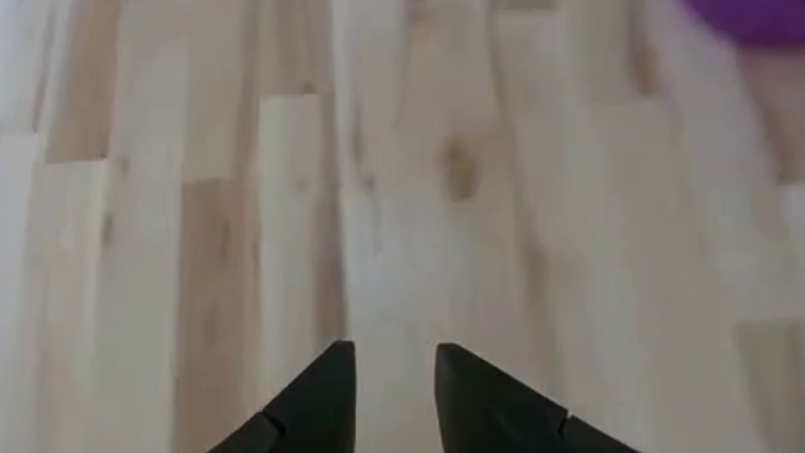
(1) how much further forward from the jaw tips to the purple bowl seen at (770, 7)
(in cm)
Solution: ~21.8 centimetres
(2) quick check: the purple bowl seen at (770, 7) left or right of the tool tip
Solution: Right
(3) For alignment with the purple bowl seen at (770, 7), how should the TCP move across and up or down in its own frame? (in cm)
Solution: Right by 20.9 centimetres, then up by 9.4 centimetres
